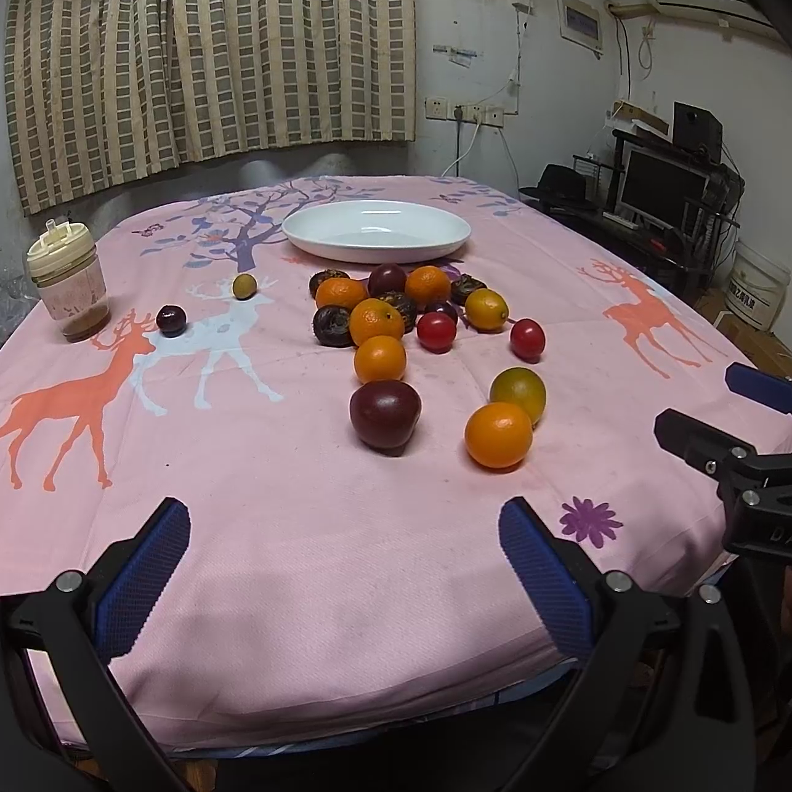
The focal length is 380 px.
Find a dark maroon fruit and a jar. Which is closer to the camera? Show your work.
Dark maroon fruit: pixel (384, 409), depth ≈ 20.5 cm
Jar: pixel (63, 259), depth ≈ 28.7 cm
Compare the depths: 20.5 < 28.7
Answer: dark maroon fruit
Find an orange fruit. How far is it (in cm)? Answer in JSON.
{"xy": [501, 428], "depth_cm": 18.9}
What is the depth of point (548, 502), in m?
0.17
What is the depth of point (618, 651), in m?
0.04
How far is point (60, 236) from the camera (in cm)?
29.5
